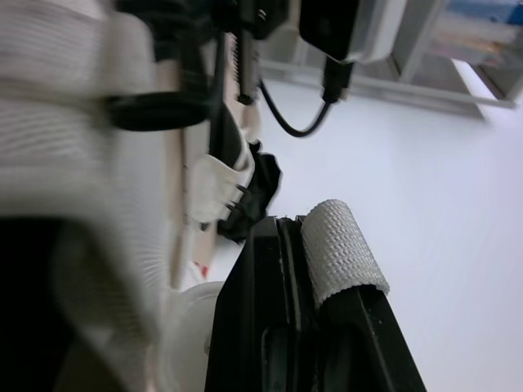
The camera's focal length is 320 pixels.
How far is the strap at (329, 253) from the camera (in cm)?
6.8
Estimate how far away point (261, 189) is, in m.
0.800
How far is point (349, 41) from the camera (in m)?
0.145
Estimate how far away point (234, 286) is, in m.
0.066
